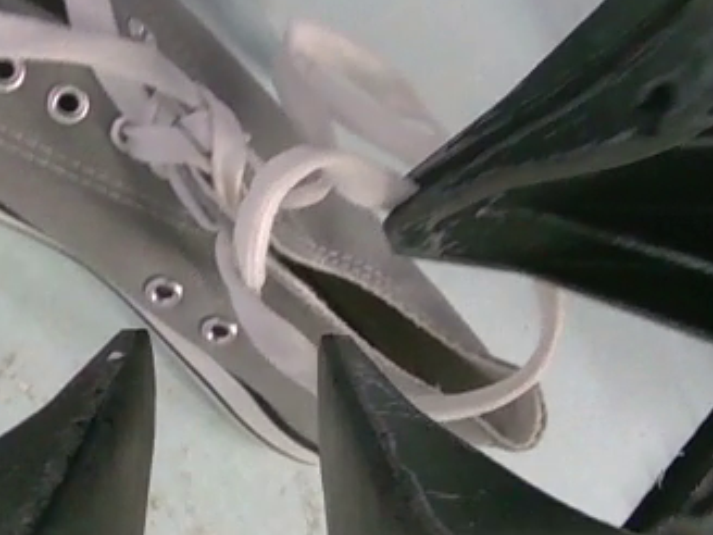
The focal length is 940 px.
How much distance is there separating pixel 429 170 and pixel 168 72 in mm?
61

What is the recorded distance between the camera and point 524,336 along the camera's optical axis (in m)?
0.36

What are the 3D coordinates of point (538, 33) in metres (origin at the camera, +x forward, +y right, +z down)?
(0.373, 0.069, -0.091)

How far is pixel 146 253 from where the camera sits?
21.7cm

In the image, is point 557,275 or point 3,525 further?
point 557,275

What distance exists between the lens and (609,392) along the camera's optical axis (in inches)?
15.28

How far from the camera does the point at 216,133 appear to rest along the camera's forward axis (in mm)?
203

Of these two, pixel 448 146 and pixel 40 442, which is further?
pixel 448 146

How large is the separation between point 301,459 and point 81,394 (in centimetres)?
17.9

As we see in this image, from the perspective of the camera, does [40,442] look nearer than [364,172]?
Yes

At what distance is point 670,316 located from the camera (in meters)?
0.19

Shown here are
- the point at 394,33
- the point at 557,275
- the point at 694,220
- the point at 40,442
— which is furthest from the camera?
the point at 394,33

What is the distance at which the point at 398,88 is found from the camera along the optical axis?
0.889ft

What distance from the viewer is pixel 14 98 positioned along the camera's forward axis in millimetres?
199

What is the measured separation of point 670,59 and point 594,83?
0.02 meters

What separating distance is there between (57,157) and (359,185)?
0.07 meters

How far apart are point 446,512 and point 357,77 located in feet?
0.65

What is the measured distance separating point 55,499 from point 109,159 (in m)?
0.14

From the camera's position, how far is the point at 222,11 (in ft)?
0.93

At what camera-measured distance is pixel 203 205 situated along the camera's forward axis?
0.677ft

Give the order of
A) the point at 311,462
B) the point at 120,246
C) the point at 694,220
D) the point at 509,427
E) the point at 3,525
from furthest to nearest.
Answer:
the point at 311,462
the point at 509,427
the point at 120,246
the point at 694,220
the point at 3,525

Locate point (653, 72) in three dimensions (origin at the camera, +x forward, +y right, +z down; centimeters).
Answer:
(14.2, 4.3, -2.9)

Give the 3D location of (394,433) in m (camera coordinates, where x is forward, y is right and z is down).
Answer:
(0.103, 0.004, 0.018)
